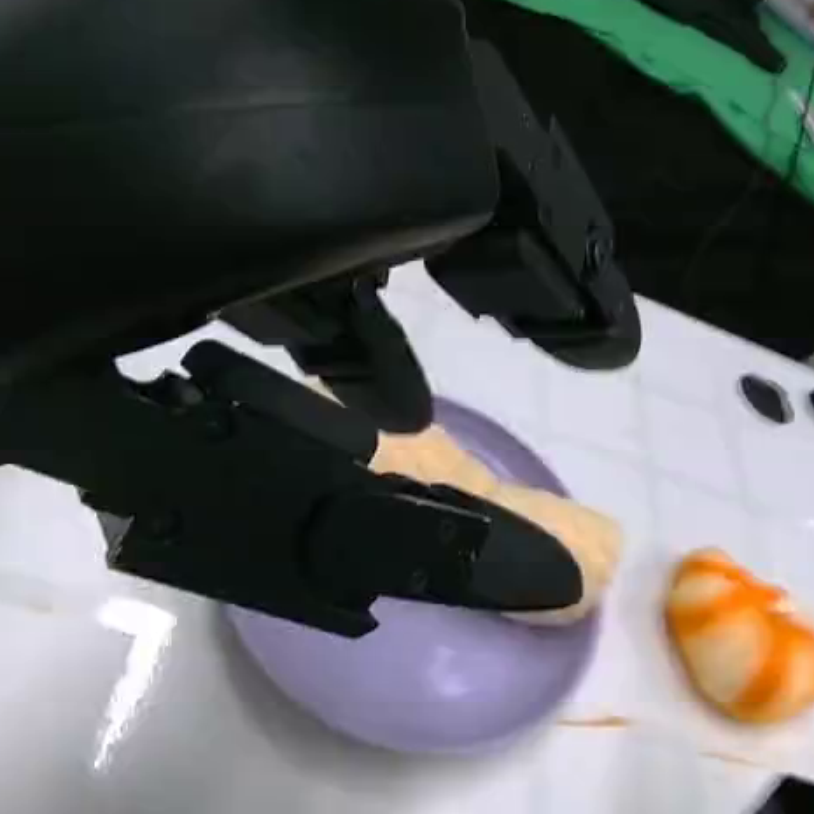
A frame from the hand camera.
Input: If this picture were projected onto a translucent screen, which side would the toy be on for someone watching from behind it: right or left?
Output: left
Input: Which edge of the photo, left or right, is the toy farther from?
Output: left
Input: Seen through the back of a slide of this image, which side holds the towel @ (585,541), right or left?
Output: left
